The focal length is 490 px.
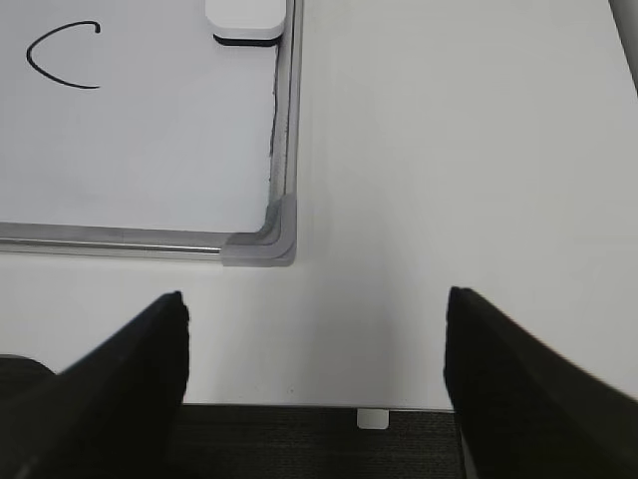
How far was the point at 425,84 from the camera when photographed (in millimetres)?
396

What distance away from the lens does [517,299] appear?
0.325m

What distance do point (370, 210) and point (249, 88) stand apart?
13.0 cm

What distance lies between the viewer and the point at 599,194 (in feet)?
1.192

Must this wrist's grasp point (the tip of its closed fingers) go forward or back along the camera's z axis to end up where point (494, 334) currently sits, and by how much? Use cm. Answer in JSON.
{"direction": "back", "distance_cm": 2.6}

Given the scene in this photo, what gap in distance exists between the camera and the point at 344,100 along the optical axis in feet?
1.260

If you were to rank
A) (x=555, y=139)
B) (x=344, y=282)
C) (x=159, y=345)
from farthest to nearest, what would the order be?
(x=555, y=139) > (x=344, y=282) > (x=159, y=345)

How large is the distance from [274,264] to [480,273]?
13.9 cm

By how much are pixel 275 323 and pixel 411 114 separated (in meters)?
0.193

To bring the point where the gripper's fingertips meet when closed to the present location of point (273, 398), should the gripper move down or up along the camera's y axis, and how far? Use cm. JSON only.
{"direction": "down", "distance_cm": 7.9}

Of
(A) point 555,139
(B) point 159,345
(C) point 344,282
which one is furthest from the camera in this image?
(A) point 555,139

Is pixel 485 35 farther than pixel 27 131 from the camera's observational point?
Yes

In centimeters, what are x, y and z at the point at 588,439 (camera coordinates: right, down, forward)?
(3.5, 2.8, 6.4)

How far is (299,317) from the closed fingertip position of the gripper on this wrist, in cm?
19.3

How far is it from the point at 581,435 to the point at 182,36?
0.397m

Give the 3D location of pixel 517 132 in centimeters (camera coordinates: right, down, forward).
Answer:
(15.3, -6.9, 38.2)

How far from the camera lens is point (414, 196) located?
1.157 feet

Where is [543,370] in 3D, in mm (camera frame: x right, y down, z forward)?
(38, 25, 83)

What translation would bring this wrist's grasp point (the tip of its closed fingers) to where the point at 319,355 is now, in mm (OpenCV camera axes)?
(0, 57, 180)

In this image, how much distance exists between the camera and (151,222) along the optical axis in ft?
1.057

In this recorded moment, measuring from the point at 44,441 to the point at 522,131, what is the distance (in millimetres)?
386

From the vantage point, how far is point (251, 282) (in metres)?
0.317

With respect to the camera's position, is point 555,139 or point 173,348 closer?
point 173,348

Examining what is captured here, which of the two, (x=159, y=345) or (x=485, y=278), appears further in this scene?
(x=485, y=278)

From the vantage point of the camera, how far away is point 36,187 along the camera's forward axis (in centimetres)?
32.7

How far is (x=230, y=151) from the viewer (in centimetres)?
34.7

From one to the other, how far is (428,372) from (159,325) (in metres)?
0.236
